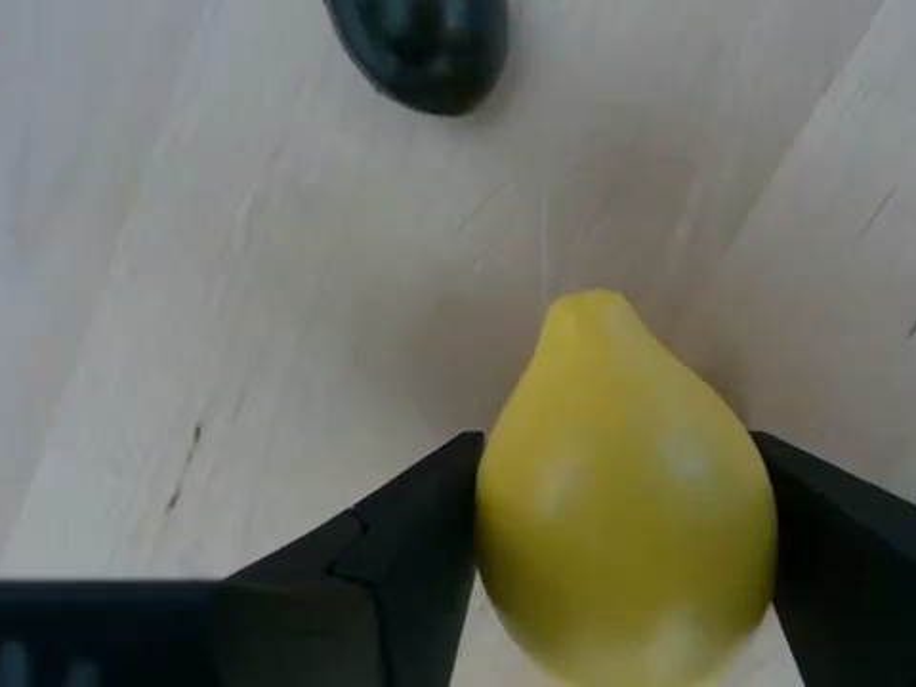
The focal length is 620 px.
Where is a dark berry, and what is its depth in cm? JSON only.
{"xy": [422, 48], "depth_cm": 8.5}
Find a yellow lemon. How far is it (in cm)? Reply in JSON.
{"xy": [624, 485], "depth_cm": 7.5}
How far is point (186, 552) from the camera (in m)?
0.115
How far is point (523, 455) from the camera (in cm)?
8.1
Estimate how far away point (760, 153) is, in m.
0.098
